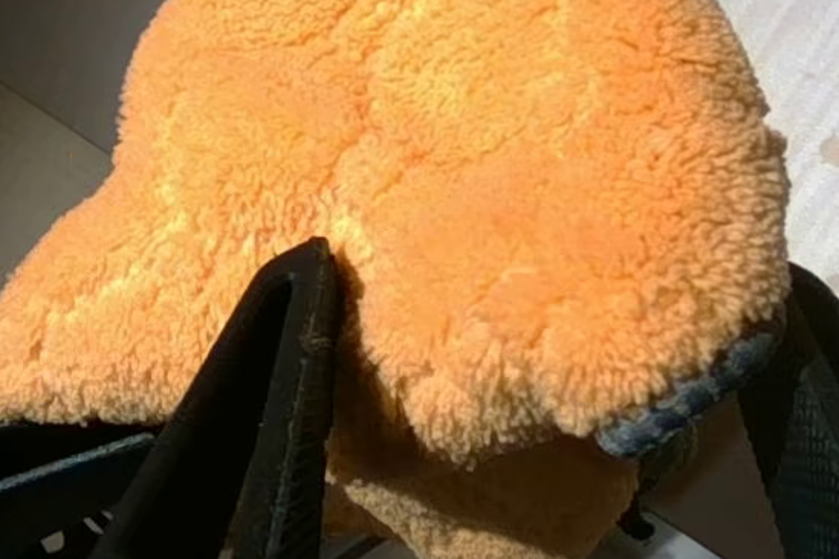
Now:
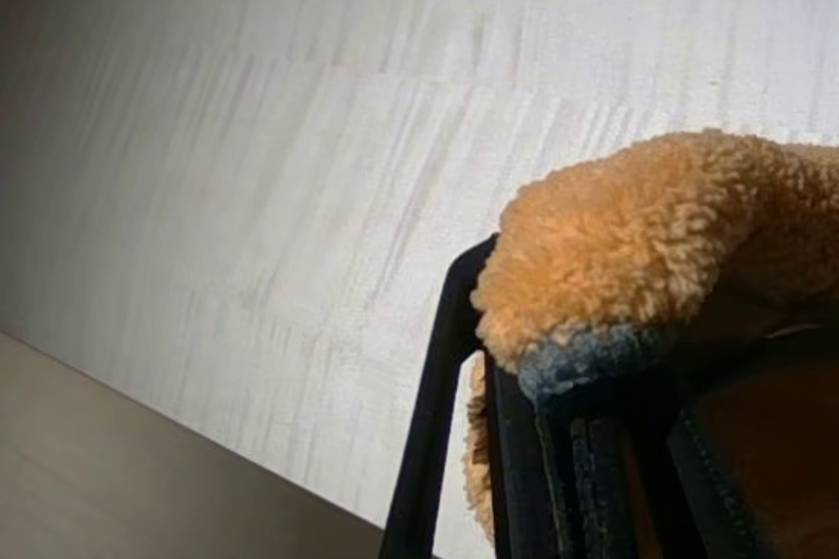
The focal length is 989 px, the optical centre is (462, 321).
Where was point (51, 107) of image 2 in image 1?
out of view
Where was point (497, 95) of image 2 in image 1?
out of view
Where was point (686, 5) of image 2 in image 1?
out of view
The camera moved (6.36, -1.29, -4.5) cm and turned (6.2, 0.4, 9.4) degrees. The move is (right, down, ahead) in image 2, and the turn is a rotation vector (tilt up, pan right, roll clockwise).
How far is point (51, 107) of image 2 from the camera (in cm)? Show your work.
Same point in image 1: out of view, so can't triangulate
Estimated depth ≈ 64.5 cm
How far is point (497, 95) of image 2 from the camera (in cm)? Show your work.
Same point in image 1: out of view, so can't triangulate
Estimated depth ≈ 43.5 cm
